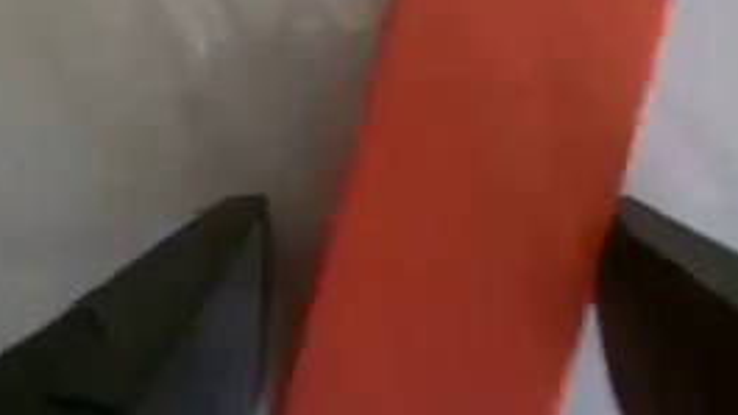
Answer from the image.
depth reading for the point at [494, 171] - 9.7 cm
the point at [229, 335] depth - 8.4 cm
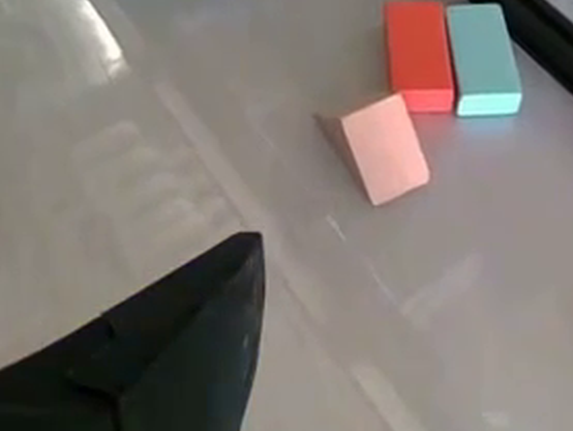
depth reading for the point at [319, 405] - 25.0 cm
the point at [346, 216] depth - 28.9 cm
